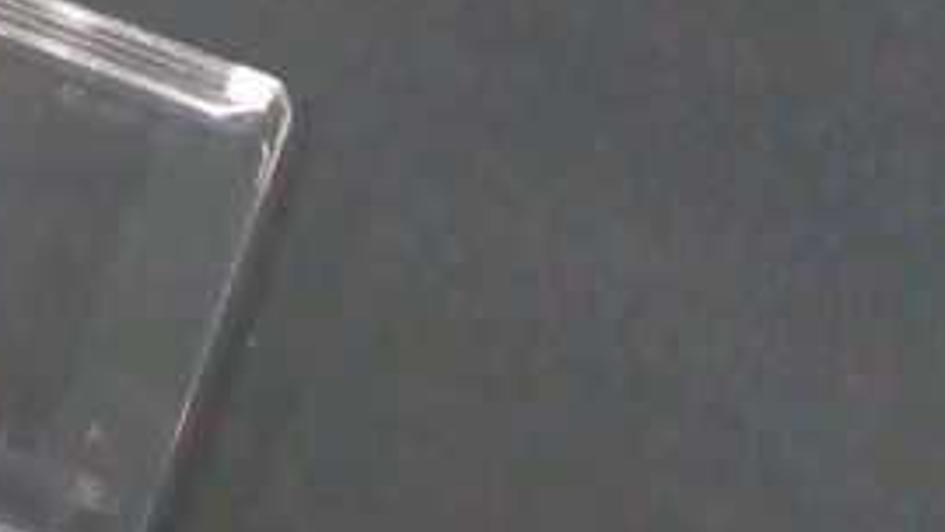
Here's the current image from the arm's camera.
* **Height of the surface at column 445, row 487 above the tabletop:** 0.0 cm
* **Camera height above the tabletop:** 31.5 cm
